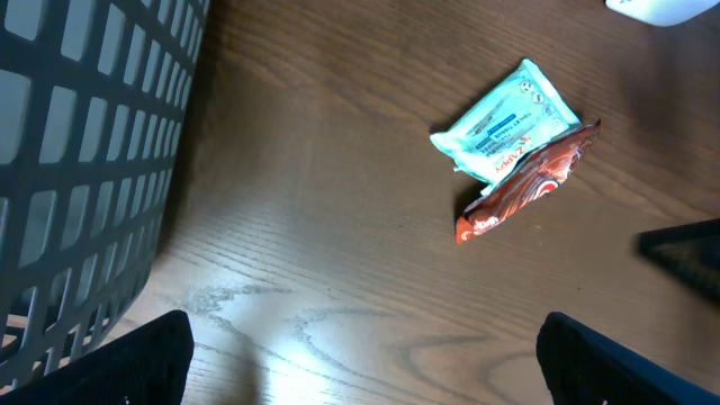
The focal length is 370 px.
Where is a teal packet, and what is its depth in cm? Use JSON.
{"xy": [521, 117], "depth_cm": 33.8}
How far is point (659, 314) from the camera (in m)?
0.428
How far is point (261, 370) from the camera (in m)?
0.359
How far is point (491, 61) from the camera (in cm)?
35.8
